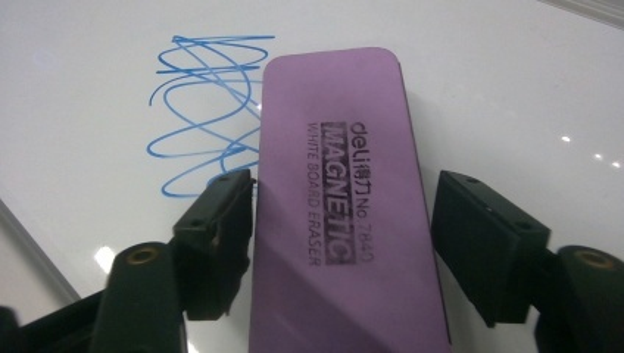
The camera's distance to point column 315, row 215 comes out to 8.5 centimetres.
Taking depth into account, point column 169, row 177 and point column 381, row 233 are 9.7 centimetres apart.
In camera coordinates, point column 601, row 218 has a depth of 11.4 centimetres.
